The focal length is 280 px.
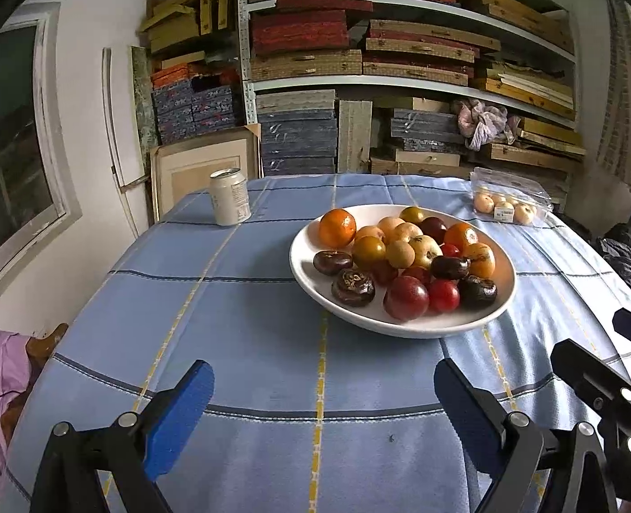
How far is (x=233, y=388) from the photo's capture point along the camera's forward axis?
0.195 meters

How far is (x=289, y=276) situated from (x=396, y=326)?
0.157 meters

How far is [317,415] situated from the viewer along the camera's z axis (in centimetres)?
17.4

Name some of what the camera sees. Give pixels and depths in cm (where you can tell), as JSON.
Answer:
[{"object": "can", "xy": [229, 197], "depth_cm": 42.3}, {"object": "white bowl", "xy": [305, 274]}, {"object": "blue-clothed table", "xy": [243, 319], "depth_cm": 26.2}]

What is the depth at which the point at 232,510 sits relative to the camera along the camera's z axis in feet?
0.364

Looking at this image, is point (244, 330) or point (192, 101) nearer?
point (244, 330)

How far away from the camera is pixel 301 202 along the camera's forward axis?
0.517 m

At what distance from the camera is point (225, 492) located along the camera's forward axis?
4.80 inches

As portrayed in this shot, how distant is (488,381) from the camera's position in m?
0.177

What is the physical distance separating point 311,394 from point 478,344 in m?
0.158

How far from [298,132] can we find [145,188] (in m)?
0.916

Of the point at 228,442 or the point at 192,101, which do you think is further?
the point at 192,101

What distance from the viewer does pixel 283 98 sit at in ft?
3.956

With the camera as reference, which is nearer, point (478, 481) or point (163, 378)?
point (478, 481)

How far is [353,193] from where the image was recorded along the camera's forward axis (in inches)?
21.57

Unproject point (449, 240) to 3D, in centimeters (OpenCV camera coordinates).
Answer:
(16.1, -2.2, 30.4)

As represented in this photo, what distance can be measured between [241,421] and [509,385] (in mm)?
220

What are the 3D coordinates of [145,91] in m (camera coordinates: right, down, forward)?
(-0.974, -0.980, 1.152)
